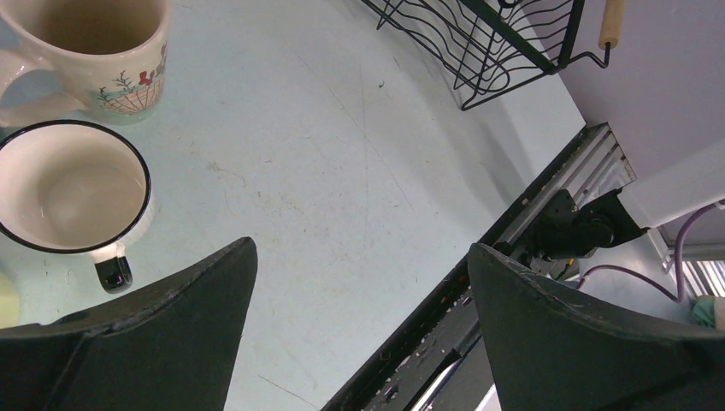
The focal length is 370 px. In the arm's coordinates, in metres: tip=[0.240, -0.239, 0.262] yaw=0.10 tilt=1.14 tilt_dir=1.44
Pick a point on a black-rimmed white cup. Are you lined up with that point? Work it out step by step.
Black-rimmed white cup: pixel (73, 187)
Going straight down, the gripper lands at: (251, 271)
Gap right in the picture ≈ -0.153 m
Gap up in the picture ≈ 0.068 m
Picture right, in the arm's axes = (cos(yaw), sin(yaw)) = (cos(0.10), sin(0.10)) = (0.995, 0.100)
Picture up, in the arm's axes = (-sin(yaw), cos(yaw)) = (-0.100, 0.995)
Move = gap right × picture right + gap up × picture up = -0.153 × (0.995, 0.100) + 0.068 × (-0.100, 0.995) = (-0.159, 0.052) m
Goal = tip + move = (0.240, -0.239) + (-0.159, 0.052) = (0.081, -0.187) m
Distance to move = √((-0.159)² + 0.052²) = 0.167 m
Lined up (within 0.02 m)? 0.167 ≥ 0.02, so no
